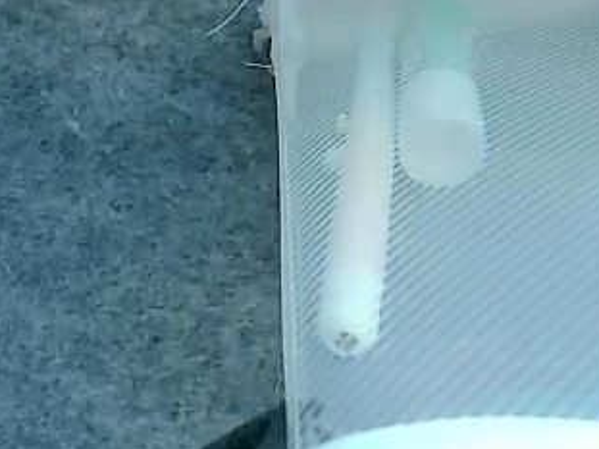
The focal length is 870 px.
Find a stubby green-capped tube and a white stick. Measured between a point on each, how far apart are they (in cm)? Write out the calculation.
Stubby green-capped tube: pixel (438, 103), depth ≈ 27.3 cm
White stick: pixel (361, 197), depth ≈ 25.4 cm
Offset across the image ≈ 4.0 cm
Depth offset = 27.3 - 25.4 = 1.9 cm
Straight-line distance = √(offset across the image² + depth offset²) = √(4.0² + 1.9²) = 4.4 cm
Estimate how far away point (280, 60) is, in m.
0.290
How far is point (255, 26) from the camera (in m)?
0.320
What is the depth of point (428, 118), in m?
0.270
